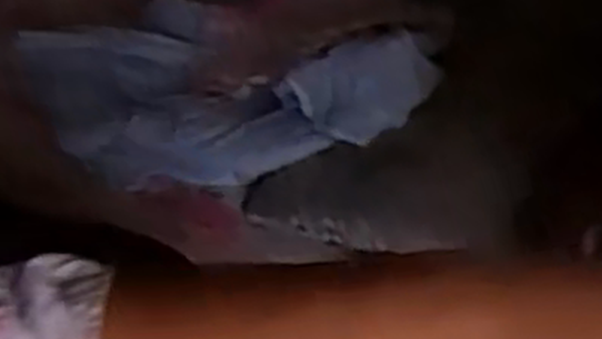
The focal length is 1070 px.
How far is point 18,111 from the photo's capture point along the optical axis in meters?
1.355

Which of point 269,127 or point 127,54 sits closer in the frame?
point 269,127

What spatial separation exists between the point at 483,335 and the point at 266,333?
7.6cm

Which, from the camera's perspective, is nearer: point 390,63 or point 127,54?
point 390,63

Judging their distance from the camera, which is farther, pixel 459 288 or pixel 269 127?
pixel 269 127

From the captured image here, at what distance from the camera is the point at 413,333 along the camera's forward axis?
1.016 ft

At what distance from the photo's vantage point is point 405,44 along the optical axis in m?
1.115

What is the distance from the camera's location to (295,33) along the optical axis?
1240 mm

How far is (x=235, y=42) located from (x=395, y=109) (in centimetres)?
29.6

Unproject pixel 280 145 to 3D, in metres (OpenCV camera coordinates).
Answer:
(-0.023, -0.027, 1.192)

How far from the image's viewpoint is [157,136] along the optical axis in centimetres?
123.2

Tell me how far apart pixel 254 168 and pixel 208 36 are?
8.28 inches

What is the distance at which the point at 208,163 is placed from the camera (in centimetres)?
123.9

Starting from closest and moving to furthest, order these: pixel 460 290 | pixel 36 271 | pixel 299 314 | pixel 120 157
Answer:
pixel 460 290
pixel 299 314
pixel 36 271
pixel 120 157

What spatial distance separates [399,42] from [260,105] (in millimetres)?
203

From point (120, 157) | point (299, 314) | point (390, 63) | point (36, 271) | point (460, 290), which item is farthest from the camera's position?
point (120, 157)

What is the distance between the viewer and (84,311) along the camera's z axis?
15.16 inches

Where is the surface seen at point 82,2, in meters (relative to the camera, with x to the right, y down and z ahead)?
(-0.291, -0.224, 1.439)

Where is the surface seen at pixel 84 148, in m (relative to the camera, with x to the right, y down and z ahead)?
(-0.255, -0.025, 1.265)

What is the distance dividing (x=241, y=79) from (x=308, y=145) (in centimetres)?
12.6

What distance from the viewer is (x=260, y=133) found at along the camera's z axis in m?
1.198

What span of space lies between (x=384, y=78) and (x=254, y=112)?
0.204 metres

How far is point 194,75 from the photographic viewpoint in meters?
1.285
